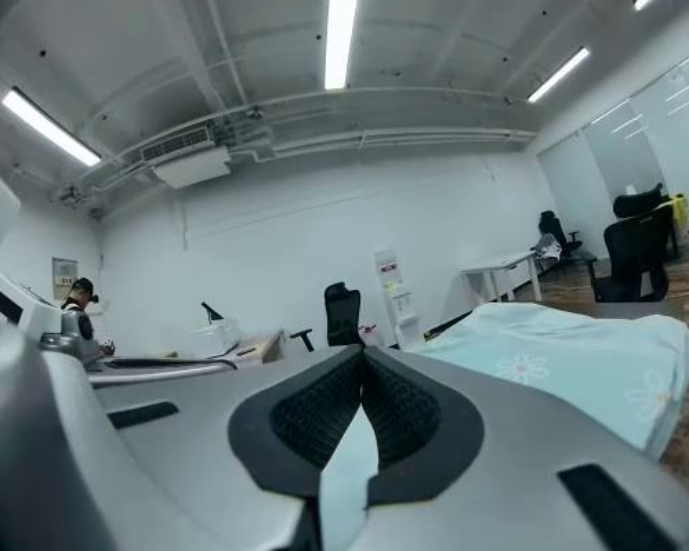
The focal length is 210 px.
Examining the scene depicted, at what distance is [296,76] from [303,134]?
0.765 m

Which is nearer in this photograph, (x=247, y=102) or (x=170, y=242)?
(x=247, y=102)

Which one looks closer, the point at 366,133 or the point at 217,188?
the point at 366,133

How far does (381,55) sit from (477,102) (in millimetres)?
1980

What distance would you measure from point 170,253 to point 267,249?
1458mm

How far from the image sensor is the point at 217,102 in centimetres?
170.5

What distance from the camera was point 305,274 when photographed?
8.645 feet

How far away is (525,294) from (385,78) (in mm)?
4094

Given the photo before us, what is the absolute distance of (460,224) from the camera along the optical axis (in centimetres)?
286.1

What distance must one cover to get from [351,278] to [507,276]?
192.2 centimetres

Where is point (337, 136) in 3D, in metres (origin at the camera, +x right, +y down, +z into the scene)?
(-0.111, -1.645, 2.151)

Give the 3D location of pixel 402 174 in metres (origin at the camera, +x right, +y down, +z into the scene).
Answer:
(0.863, -1.514, 2.827)

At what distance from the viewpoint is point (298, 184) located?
105.27 inches

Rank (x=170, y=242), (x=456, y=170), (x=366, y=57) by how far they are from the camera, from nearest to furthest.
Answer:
1. (x=366, y=57)
2. (x=170, y=242)
3. (x=456, y=170)

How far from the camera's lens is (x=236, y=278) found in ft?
8.418

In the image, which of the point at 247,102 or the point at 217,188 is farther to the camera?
the point at 217,188

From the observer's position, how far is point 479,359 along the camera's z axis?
1.911 ft

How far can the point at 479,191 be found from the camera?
2936mm

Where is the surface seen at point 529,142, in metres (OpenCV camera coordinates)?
(3.920, -2.728, 2.881)

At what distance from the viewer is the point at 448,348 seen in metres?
0.722

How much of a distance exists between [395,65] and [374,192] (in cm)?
194.2

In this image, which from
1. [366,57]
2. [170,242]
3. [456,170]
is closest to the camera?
[366,57]

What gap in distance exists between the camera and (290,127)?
2.371 m
